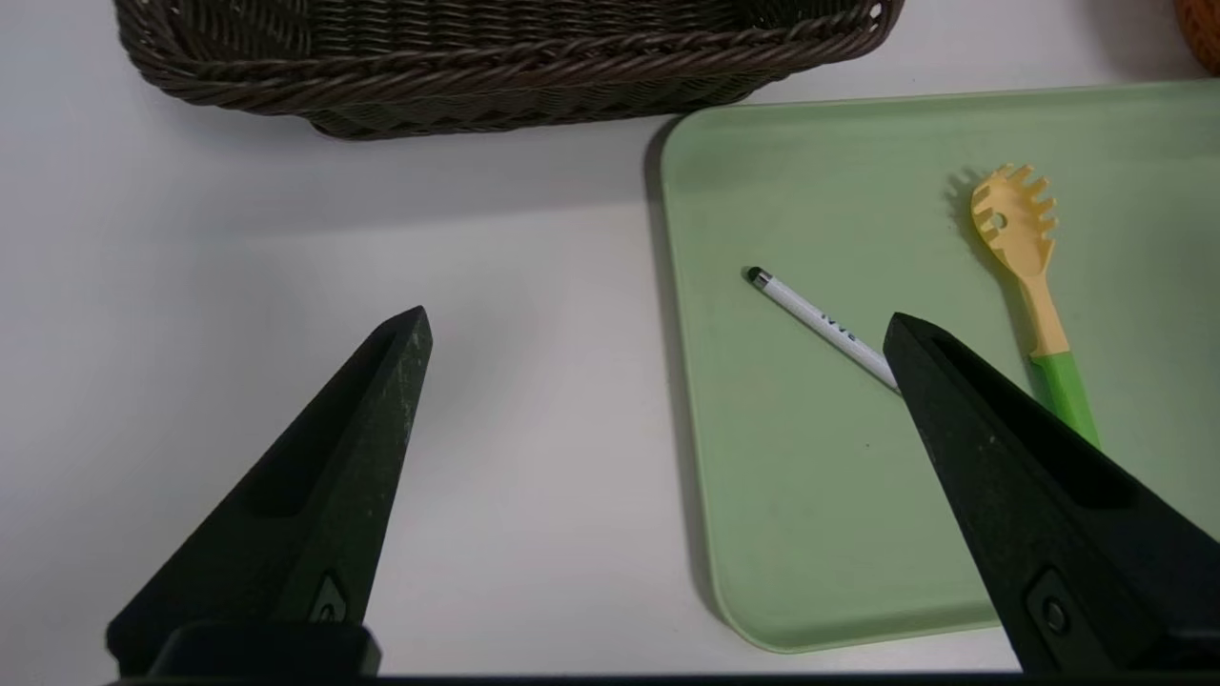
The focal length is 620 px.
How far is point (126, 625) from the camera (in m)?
0.061
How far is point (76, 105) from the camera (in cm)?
31.5
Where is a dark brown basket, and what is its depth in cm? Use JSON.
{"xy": [497, 66], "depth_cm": 22.3}
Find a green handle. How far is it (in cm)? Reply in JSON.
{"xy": [1067, 393], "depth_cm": 30.0}
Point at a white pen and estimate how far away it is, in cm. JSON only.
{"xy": [823, 326], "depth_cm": 30.6}
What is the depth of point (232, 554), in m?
0.068
